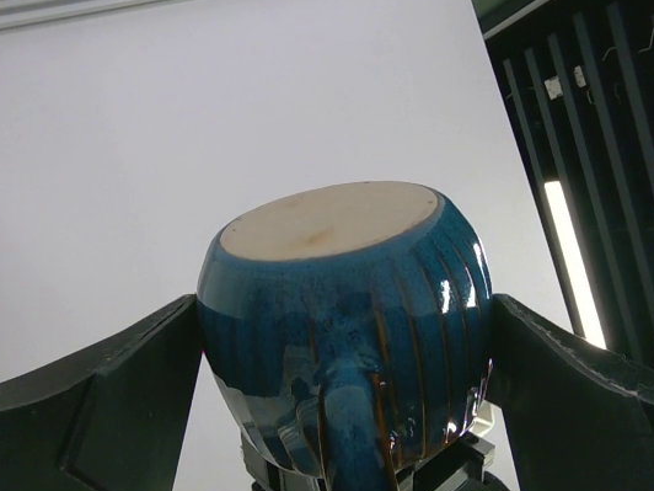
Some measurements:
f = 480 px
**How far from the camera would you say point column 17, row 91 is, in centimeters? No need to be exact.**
That's 63 cm.

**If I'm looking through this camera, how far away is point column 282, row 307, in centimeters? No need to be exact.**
It's about 11 cm away.

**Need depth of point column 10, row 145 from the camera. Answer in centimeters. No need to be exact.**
I'd say 63 cm.

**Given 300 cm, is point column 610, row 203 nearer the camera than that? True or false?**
True.

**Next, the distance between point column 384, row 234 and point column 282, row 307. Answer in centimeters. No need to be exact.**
3 cm

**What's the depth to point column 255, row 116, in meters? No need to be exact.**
It's 0.73 m away.

